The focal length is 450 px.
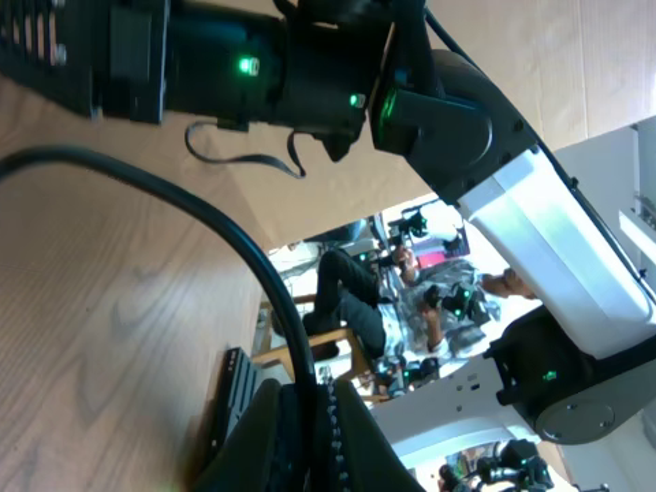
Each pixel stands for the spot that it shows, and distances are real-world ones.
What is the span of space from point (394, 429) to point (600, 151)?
12.638ft

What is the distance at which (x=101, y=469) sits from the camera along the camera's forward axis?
0.38 metres

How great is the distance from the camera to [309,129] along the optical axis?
241 mm

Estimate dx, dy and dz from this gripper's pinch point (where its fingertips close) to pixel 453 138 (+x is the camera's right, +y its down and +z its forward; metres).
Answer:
(0.067, -0.087, 0.128)

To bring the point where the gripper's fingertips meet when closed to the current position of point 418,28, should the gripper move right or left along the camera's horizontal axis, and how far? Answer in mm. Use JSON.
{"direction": "right", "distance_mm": 48}

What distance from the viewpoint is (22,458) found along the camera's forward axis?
0.32 m

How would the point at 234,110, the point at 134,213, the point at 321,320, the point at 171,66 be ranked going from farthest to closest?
the point at 321,320 → the point at 134,213 → the point at 234,110 → the point at 171,66

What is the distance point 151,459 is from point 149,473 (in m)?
0.01

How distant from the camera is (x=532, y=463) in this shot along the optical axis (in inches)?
39.57

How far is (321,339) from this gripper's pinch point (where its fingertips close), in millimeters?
1951

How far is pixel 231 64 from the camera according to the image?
0.683 ft

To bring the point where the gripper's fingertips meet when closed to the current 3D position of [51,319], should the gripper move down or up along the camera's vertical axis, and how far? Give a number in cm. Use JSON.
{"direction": "down", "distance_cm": 3.0}

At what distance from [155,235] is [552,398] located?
471 mm

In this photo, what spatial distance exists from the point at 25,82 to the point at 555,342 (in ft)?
1.27

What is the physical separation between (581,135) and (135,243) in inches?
31.12

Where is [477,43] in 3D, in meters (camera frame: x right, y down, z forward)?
(0.245, -0.334, 0.738)

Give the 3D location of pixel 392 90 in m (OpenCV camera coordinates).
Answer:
(0.031, -0.075, 0.215)

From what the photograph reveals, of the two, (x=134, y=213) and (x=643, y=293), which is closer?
(x=643, y=293)

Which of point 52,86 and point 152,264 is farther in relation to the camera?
point 152,264

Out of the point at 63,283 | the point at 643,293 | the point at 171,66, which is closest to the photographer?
the point at 171,66

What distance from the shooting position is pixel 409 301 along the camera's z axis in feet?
7.07

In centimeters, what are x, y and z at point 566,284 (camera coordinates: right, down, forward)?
(15.6, 2.6, 29.7)

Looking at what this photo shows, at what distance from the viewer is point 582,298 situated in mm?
303

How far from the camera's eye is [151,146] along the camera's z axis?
0.62m

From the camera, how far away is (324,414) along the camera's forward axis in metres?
0.08

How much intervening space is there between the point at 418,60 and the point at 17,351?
358 mm

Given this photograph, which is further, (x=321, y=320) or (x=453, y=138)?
(x=321, y=320)
